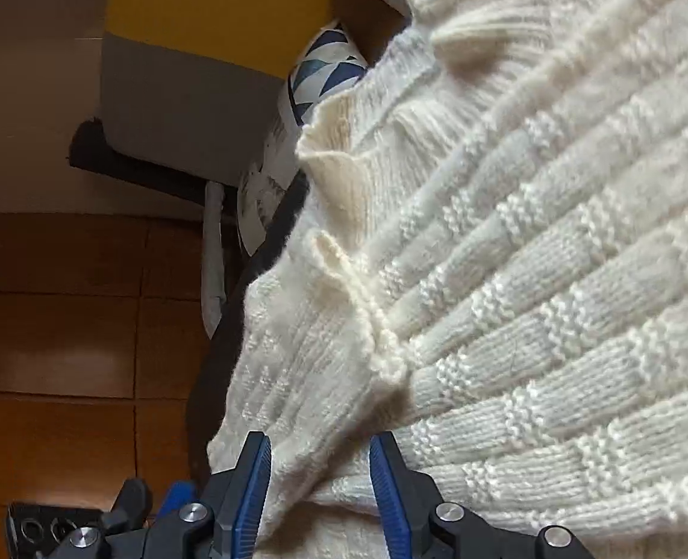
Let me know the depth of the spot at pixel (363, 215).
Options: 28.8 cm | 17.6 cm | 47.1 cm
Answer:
17.6 cm
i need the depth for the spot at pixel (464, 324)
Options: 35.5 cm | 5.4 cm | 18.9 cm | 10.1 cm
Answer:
10.1 cm
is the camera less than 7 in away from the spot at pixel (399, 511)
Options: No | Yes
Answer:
Yes
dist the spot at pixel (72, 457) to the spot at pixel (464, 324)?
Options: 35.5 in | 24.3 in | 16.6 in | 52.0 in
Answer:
52.0 in
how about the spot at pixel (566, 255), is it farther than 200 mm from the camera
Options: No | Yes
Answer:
No
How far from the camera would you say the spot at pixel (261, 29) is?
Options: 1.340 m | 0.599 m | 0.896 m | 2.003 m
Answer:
0.599 m
